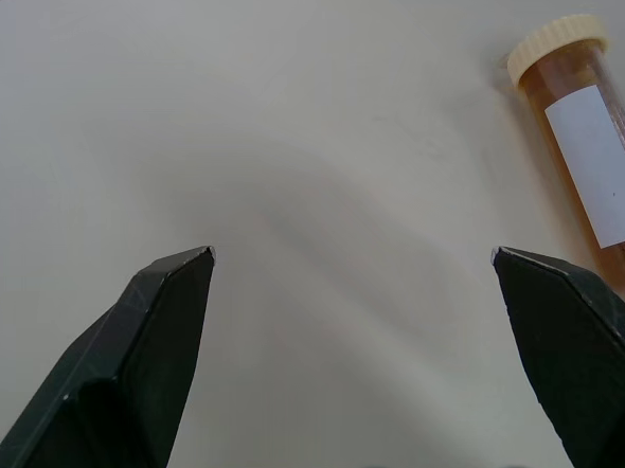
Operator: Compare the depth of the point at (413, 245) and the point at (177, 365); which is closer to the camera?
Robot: Between the point at (413, 245) and the point at (177, 365), the one more in the foreground is the point at (177, 365).
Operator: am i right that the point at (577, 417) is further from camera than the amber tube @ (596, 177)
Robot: no
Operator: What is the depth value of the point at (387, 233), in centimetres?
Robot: The point at (387, 233) lies at roughly 16.0 cm from the camera.
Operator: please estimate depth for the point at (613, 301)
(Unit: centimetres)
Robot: In camera coordinates, the point at (613, 301) has a depth of 6.7 cm.
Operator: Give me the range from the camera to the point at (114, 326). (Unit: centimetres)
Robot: The point at (114, 326) has a depth from the camera of 6.5 cm.
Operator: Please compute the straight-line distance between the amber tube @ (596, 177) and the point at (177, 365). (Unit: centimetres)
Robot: Straight-line distance, the amber tube @ (596, 177) to the point at (177, 365): 14.6 cm.
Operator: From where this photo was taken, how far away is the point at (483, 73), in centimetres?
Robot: From where the picture was taken, the point at (483, 73) is about 18.1 cm away.
